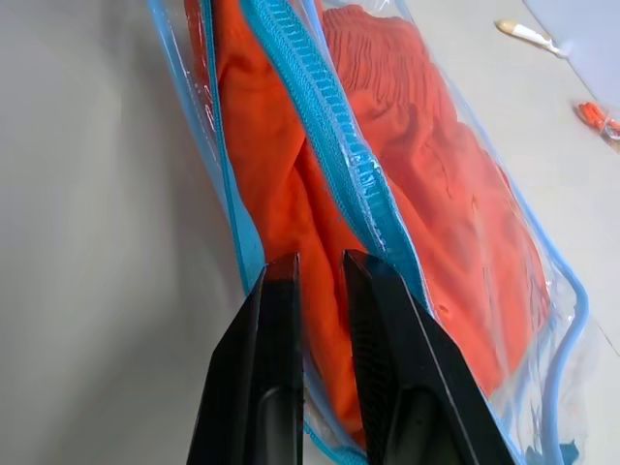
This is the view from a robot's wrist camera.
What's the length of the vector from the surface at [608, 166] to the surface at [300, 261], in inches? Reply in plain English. 19.2 inches or so.
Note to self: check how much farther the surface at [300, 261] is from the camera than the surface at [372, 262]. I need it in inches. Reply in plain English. Something like 0.8 inches.
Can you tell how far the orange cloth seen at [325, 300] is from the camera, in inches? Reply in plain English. Around 4.1 inches.
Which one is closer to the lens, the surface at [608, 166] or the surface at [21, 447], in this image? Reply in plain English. That would be the surface at [21, 447].
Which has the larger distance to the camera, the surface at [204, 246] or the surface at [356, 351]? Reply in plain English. The surface at [204, 246], it's more distant.
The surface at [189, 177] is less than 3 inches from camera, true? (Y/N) N
